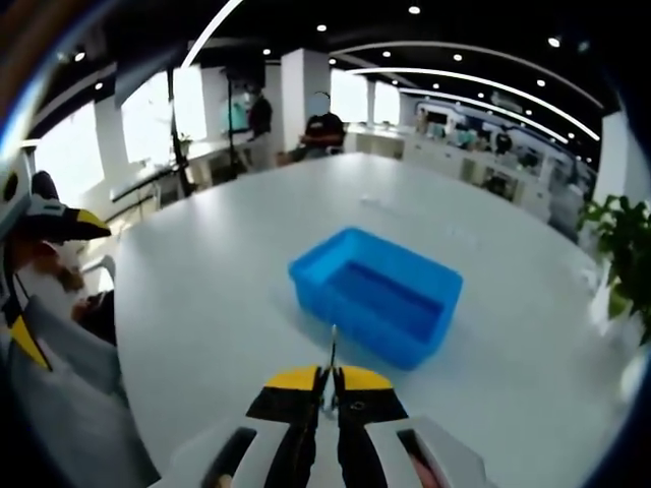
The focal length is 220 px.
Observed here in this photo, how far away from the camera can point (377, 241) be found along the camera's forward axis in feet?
0.911

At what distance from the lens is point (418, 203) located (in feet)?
1.712

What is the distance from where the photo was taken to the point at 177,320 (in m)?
0.226

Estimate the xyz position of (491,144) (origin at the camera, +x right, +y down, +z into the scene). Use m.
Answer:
(3.684, -2.611, 3.292)

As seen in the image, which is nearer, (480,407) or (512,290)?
(480,407)

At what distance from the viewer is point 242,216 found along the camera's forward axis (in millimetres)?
454

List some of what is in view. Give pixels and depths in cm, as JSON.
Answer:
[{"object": "container", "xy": [376, 295], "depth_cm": 27.1}]

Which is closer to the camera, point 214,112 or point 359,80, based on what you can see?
point 214,112

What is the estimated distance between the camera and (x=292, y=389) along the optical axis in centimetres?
7.5

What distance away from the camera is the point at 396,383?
0.588 ft

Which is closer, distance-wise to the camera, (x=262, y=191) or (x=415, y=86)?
(x=262, y=191)

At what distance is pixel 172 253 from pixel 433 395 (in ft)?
1.536

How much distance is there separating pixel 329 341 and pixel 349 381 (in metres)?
0.142

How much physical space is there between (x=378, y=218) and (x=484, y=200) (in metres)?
0.502

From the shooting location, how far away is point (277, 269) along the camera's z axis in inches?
12.22

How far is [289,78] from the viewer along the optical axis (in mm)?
2766

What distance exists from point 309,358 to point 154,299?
256mm

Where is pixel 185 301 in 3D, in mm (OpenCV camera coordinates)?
(-201, 58, 253)
